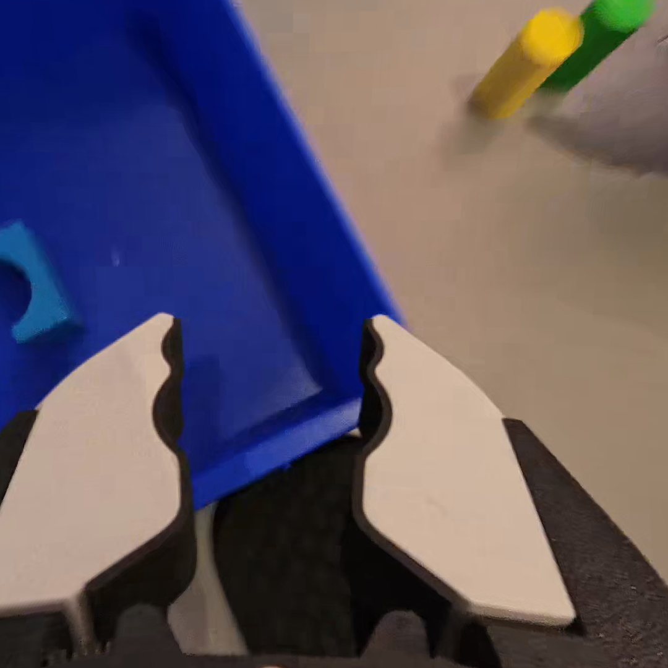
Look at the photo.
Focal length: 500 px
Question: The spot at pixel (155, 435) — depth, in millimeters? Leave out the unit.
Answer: 83

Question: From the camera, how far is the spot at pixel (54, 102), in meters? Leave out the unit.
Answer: 0.297

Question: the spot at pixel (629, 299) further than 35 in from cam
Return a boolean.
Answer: false

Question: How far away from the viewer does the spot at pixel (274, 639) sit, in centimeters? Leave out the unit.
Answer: 26.7

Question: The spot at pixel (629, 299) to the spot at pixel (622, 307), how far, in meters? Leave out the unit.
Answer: 0.008

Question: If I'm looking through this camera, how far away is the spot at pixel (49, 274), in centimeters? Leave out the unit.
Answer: 25.6

